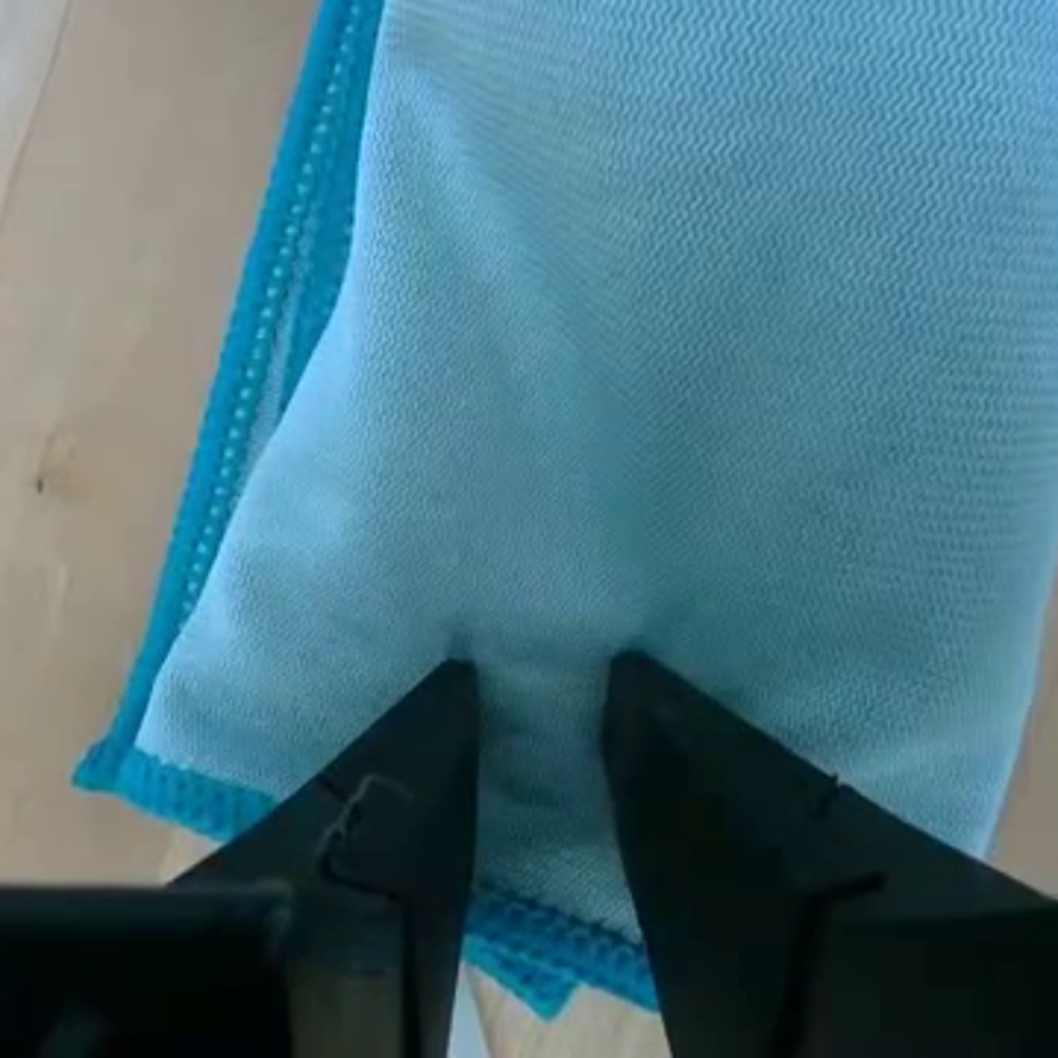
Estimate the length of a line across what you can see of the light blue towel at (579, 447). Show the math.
Physical size ≈ 9.2 cm
Edges: (217, 368), (1055, 552)
Size in the image = √((1055 − 217)² + (552 − 368)²) = 858 px
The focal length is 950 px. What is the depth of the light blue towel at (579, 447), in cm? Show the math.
Distance from the camera = focal length × physical size / size in the image = 950 × 9.2 / 858 = 10.2 cm
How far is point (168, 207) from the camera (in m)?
0.11
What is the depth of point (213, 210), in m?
0.11
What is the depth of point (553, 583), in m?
0.10
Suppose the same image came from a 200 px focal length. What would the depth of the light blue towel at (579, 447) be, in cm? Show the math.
Distance from the camera = focal length × physical size / size in the image = 200 × 9.2 / 858 = 2.1 cm
